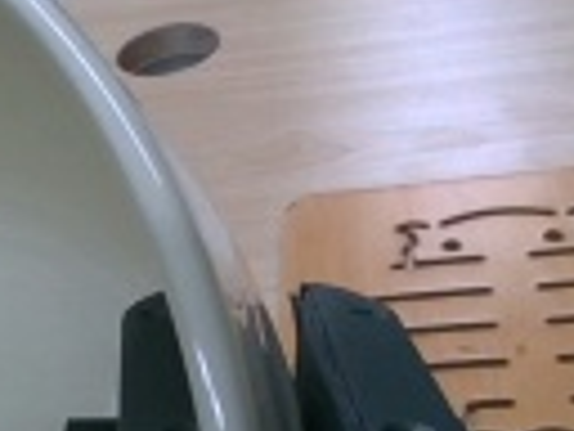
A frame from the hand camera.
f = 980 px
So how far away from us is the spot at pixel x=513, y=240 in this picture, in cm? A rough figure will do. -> 32
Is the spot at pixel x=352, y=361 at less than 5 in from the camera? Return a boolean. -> True
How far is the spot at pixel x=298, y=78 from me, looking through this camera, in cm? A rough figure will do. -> 43
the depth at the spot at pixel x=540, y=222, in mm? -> 324
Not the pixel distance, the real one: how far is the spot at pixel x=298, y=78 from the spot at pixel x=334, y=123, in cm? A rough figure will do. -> 4
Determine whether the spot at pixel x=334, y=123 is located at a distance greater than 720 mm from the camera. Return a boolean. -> False
